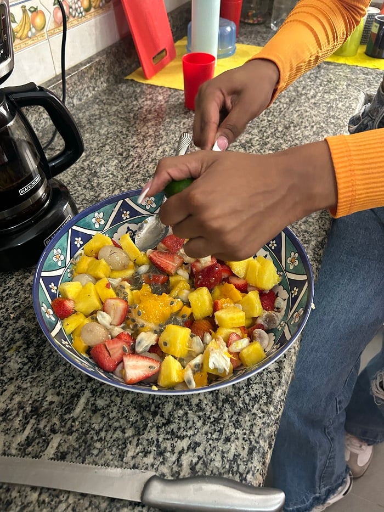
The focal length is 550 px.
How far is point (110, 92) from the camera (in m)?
1.120
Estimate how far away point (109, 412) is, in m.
0.627
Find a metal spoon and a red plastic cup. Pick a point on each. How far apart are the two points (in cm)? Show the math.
Metal spoon: pixel (153, 221), depth ≈ 76.3 cm
Red plastic cup: pixel (196, 74), depth ≈ 100.4 cm
Gap in the image plane ≈ 29.2 cm
Depth gap = 100.4 − 76.3 = 24.1 cm
Distance = √(gap in the image plane² + depth gap²) = √(29.2² + 24.1²) = 37.9 cm
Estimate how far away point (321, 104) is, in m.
1.094
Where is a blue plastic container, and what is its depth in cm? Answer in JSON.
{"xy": [222, 38], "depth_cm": 122.1}
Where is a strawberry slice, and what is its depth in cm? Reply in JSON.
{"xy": [139, 367], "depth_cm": 62.1}
